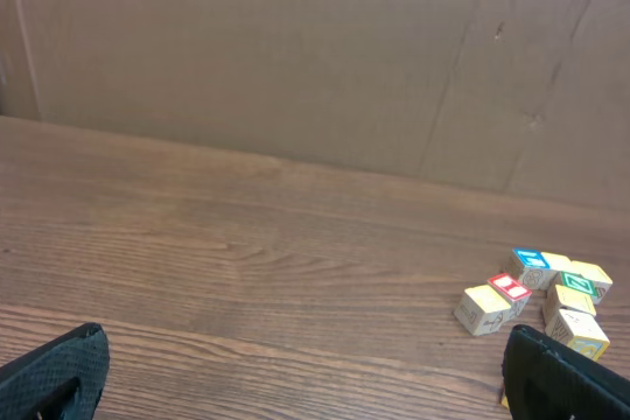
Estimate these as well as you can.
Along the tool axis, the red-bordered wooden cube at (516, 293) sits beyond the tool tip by 20.5 cm.
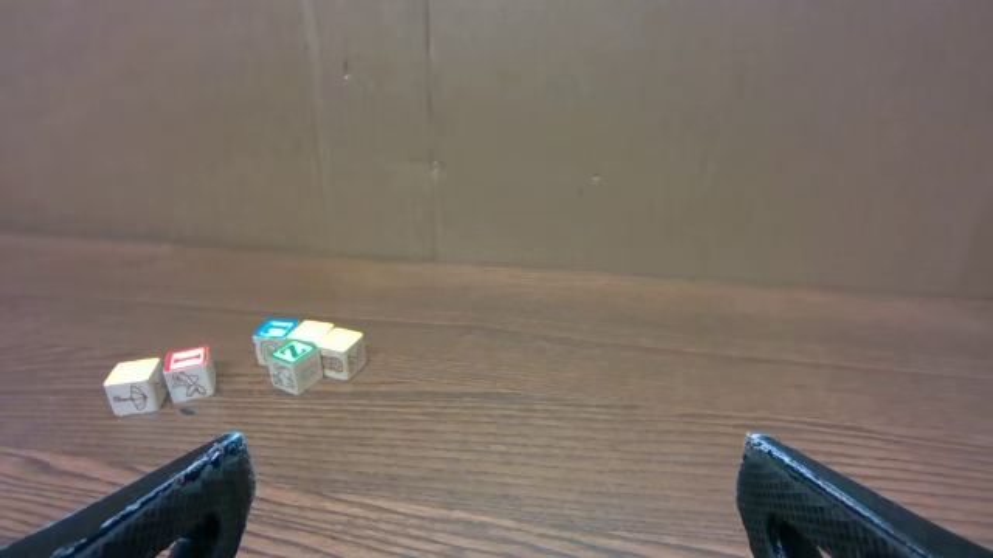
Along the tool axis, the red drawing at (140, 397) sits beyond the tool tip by 23.4 cm.
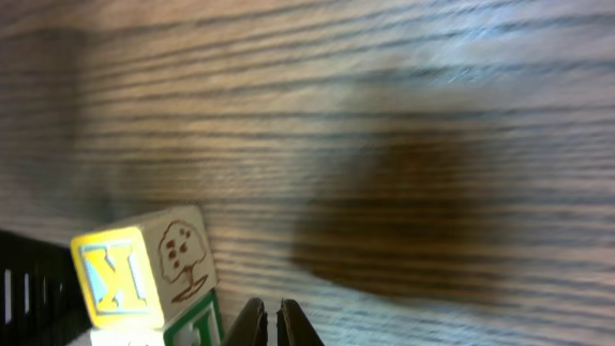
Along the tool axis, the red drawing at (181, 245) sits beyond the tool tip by 2.0 cm.
